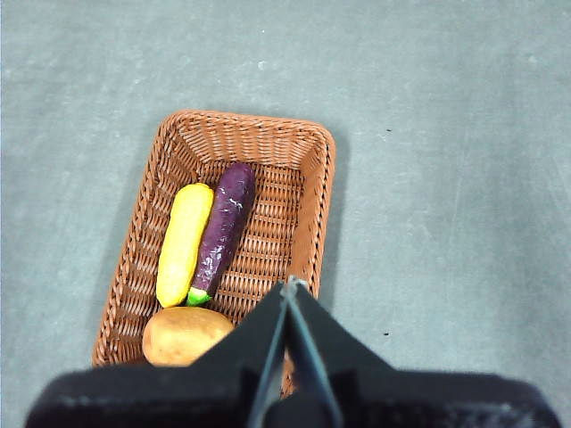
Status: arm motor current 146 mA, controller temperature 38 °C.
Prompt: Need depth of the spot at pixel column 237, row 306 from the camera. (Unit: centimeters) Answer in a sentence.
Response: The camera is 42.5 cm from the spot at pixel column 237, row 306.

Prompt: distance between the spot at pixel column 237, row 306 and the spot at pixel column 366, row 212? (Unit: centimeters) Tell me briefly.
Response: Close to 18.1 cm.

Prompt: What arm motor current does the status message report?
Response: The arm motor current is reported as 146 mA.

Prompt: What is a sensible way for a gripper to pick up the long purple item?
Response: Grip gently across its middle

Prompt: Depth reading at the potato near column 180, row 334? (Unit: centimeters) Tell me briefly.
Response: Looks like 35.9 cm.

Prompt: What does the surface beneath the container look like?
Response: It is a plain grey surface with a few small specks.

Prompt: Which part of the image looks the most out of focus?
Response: The dark gripper at the bottom edge looks the most blurred.

Prompt: Can you tell me which is farther away, the spot at pixel column 313, row 15 or the spot at pixel column 318, row 146? Answer in a sentence.
Response: The spot at pixel column 313, row 15 lies farther out.

